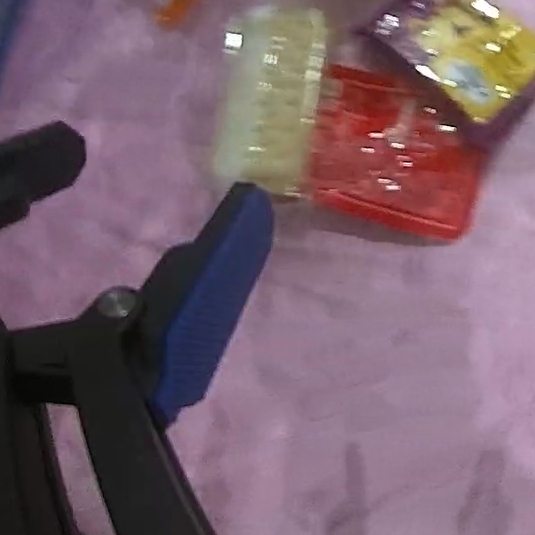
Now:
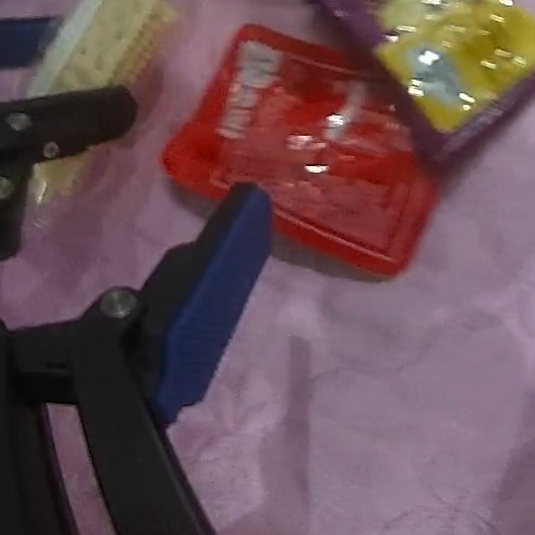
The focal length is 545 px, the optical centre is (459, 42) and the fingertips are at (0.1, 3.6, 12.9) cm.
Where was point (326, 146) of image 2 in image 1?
[391, 148]
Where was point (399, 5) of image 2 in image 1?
[434, 33]
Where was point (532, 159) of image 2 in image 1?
out of view
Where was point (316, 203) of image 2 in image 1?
[390, 192]
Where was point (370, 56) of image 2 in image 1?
[417, 74]
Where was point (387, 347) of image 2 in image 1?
[453, 304]
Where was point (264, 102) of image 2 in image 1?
[336, 122]
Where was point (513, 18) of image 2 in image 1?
[519, 34]
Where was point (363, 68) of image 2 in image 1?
[412, 85]
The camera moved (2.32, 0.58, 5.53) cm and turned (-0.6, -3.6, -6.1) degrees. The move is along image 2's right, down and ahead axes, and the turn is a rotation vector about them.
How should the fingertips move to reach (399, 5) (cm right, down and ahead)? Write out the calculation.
Match in image 1: (434, 33)
Lens distortion: small
Without the rotation = (434, 33) rotated by (0.6, 3.6, 6.1) degrees = (470, 27)
Shift in x = 470 - 399 = 71 px
Pixels from centre = 470 - 459 = 11 px
Depth = (focal length * move right - pixels from centre * move ahead) / shift = (545 * 2.32 - 11 * 5.53) / 71 = (1264.4 - 60.83) / 71 = 1203.57 / 71 = 17.0 cm
Right of the camera = (x - centre x) * depth / focal length = (399 - 459) * 17.0 / 545 = -1.9 cm
Down from the camera = (y - centre y) * depth / focal length = (5 - 42) * 17.0 / 545 = -1.2 cm
From the fingertips = (right, down, depth) - fingertips = (-1.9, -1.2, 17.0) - (0.1, 3.6, 12.9) = (-2.0, -4.8, 4.1) cm
Is that point where the fingertips would close? no
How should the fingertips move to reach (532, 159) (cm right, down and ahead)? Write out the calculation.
Match in image 1: out of view, so can't triangulate
Depth ≈ 16.2 cm
Right of the camera = (x - centre x) * depth / focal length = (532 - 459) * 16.2 / 545 = 2.2 cm
Down from the camera = (y - centre y) * depth / focal length = (159 - 42) * 16.2 / 545 = 3.5 cm
From the fingertips = (right, down, depth) - fingertips = (2.2, 3.5, 16.2) - (0.1, 3.6, 12.9) = (2.1, -0.1, 3.3) cm
Is that point where the fingertips would close? no
